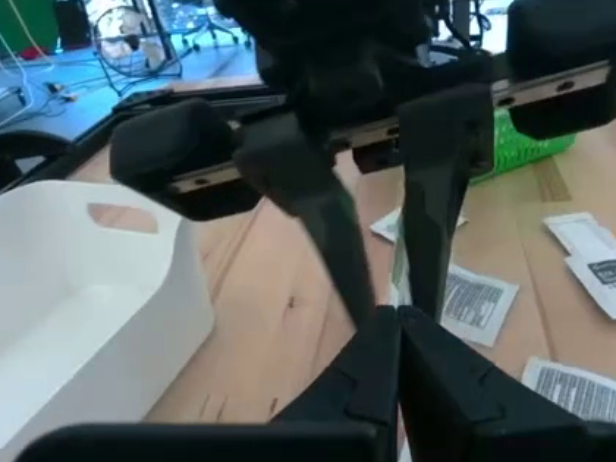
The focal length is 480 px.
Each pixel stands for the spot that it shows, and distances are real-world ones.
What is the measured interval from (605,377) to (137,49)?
16.523ft

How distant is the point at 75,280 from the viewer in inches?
13.69

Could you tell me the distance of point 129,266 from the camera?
32.6cm

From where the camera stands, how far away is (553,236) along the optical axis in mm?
309

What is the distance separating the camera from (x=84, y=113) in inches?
136.49

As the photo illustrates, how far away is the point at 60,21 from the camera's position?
4573mm

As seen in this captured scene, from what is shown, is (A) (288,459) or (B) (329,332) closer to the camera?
(A) (288,459)

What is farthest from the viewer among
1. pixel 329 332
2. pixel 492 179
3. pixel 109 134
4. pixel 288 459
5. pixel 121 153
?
pixel 109 134

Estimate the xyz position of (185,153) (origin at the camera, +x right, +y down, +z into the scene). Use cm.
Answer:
(-4.7, -3.0, 18.9)

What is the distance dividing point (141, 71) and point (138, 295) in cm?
427.6

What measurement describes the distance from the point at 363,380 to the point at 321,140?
13.4 centimetres

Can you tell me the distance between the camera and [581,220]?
0.316 metres

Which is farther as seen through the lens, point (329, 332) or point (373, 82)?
point (329, 332)

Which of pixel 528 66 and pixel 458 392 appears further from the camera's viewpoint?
pixel 528 66

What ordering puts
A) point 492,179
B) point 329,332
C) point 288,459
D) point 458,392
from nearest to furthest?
point 288,459
point 458,392
point 329,332
point 492,179

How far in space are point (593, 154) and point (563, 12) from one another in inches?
11.41

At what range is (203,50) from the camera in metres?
4.656

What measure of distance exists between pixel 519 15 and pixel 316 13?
0.069 meters

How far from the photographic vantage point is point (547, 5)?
15.2 centimetres

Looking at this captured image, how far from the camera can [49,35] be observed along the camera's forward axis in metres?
4.638

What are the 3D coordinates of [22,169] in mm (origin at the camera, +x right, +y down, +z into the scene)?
(-320, -69, 570)

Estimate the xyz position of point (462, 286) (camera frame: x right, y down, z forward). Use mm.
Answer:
(96, 35, 286)

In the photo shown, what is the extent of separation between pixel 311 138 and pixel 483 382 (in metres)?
0.133
